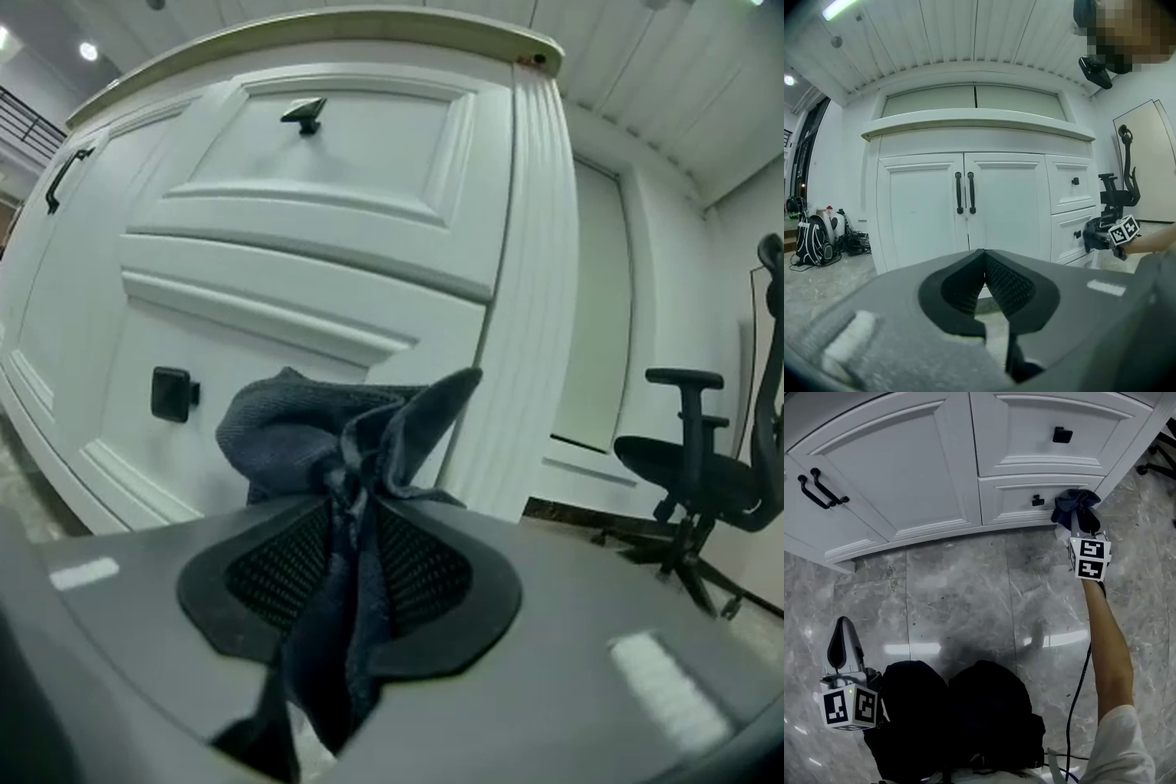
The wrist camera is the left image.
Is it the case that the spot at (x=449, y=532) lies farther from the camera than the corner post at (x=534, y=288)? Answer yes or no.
No
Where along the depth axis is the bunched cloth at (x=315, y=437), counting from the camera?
Approximately 10.7cm
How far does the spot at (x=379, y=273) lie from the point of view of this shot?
Approximately 12.0cm
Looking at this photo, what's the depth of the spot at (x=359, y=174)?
Approximately 12.2cm
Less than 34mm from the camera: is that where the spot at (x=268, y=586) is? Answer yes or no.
No
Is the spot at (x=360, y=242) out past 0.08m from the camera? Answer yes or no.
Yes
